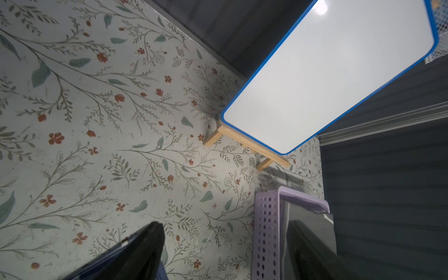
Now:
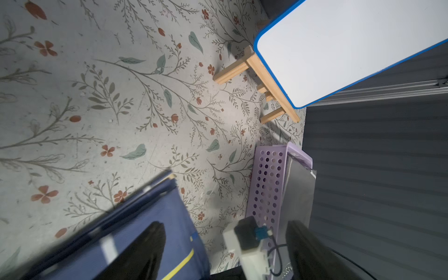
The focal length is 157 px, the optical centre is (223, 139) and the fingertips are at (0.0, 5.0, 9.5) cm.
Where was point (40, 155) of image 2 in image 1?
[81, 212]
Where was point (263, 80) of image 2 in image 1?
[237, 140]
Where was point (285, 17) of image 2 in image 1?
[240, 96]
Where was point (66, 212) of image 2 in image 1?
[90, 252]
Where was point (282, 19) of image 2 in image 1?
[238, 98]
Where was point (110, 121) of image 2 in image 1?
[123, 187]
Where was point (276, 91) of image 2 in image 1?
[253, 145]
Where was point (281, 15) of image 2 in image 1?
[236, 95]
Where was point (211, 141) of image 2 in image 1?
[204, 193]
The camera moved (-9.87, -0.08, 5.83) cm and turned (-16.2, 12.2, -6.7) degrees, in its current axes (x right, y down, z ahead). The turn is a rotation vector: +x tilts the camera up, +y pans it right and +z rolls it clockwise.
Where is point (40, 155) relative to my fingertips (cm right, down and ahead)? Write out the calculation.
In image 1: (81, 212)
Lens distortion: small
With the camera's turn undone = (81, 212) rotated by (16.2, -12.2, 6.7) degrees = (15, 153)
Shift in x = 15 - 40 = -25 px
Pixels from centre = 15 - 223 = -208 px
Depth = (focal length × move right - pixels from centre × move ahead) / shift = (157 × (-9.87) - (-208) × 5.83) / (-25) = (-1549.59 - (-1212.64)) / (-25) = -336.95 / (-25) = 13.5 cm
Right of the camera = (x - centre x) × depth / focal length = (40 - 223) × 13.5 / 157 = -15.7 cm
Down from the camera = (y - centre y) × depth / focal length = (155 - 139) × 13.5 / 157 = 1.4 cm
Offset = (right, down, depth) - fingertips = (-15.7, 1.4, 13.5) - (0.0, 5.0, 9.5) = (-15.7, -3.6, 4.0) cm
Between the fingers? no
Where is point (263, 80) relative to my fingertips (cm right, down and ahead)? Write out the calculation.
In image 1: (237, 140)
Lens distortion: small
With the camera's turn undone = (237, 140) rotated by (16.2, -12.2, 6.7) degrees = (206, 94)
Shift in x = 206 - 263 = -57 px
Pixels from centre = 206 - 223 = -17 px
Depth = (focal length × move right - pixels from centre × move ahead) / shift = (157 × (-9.87) - (-17) × 5.83) / (-57) = (-1549.59 - (-99.11)) / (-57) = -1450.48 / (-57) = 25.4 cm
Right of the camera ≈ 6.5 cm
Down from the camera ≈ -9.0 cm
Offset = (right, down, depth) - fingertips = (6.5, -9.0, 25.4) - (0.0, 5.0, 9.5) = (6.5, -14.0, 15.9) cm
Between the fingers? no
